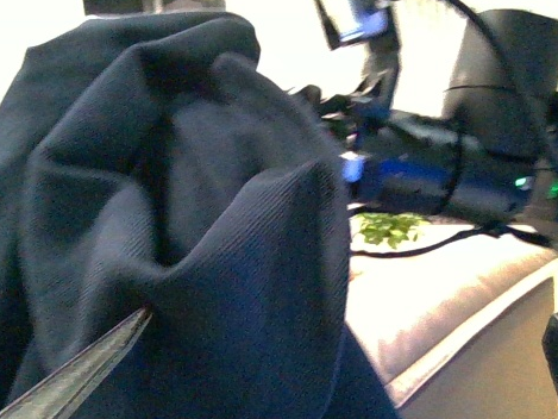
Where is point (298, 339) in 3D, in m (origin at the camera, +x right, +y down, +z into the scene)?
(0.004, 0.028, 0.100)

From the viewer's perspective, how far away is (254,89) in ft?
0.482

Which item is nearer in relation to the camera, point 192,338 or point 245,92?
point 192,338

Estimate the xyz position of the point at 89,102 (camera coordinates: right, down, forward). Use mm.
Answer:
(-52, -29, 135)

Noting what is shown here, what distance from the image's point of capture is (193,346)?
3.60 inches

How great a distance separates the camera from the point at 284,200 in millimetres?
97

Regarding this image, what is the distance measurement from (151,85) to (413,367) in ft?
2.359

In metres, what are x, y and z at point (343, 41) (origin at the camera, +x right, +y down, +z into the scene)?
(0.029, -0.075, 0.215)

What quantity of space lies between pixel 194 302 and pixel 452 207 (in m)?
0.176

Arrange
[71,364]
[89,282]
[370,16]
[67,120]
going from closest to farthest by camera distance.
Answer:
[71,364] → [89,282] → [67,120] → [370,16]

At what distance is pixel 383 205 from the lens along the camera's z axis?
22.6cm

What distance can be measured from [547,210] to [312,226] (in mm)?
184

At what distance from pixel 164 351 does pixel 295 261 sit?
0.105 feet

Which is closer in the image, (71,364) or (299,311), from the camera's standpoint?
(71,364)

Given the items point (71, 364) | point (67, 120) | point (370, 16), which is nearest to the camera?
point (71, 364)

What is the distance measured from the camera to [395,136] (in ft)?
0.703

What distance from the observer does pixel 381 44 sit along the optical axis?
20.7 centimetres

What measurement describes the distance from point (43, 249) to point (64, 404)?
59 mm

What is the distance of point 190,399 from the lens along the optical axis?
0.307ft

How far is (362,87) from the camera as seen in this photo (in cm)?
21.8

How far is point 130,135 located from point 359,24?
11.1cm

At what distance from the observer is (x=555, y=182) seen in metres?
0.228

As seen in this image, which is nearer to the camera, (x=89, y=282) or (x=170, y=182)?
(x=89, y=282)
